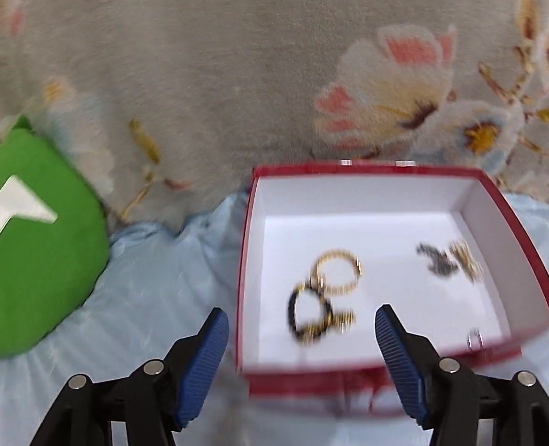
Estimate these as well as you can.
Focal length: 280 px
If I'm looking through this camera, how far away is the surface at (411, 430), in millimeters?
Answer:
187
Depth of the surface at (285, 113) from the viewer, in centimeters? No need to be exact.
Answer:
32
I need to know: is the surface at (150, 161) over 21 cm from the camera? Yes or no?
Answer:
Yes
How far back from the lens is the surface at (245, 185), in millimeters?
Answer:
400
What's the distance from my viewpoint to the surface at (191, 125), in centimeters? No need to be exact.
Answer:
32
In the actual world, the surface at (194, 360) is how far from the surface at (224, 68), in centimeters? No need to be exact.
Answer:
29
